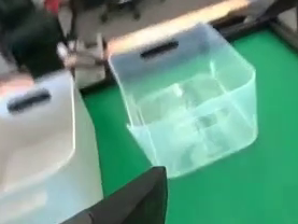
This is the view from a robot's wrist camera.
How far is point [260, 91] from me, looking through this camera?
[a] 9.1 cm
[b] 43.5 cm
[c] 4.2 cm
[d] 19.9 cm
b
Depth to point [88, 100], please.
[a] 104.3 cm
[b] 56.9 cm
b
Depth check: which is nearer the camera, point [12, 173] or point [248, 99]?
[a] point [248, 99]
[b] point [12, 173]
a
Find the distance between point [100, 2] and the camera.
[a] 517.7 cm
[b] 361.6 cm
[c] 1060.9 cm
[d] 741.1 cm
b
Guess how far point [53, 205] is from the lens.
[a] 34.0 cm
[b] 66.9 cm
a
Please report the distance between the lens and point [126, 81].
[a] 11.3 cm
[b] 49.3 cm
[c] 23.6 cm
b
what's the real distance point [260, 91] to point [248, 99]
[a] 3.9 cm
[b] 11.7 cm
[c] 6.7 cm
b
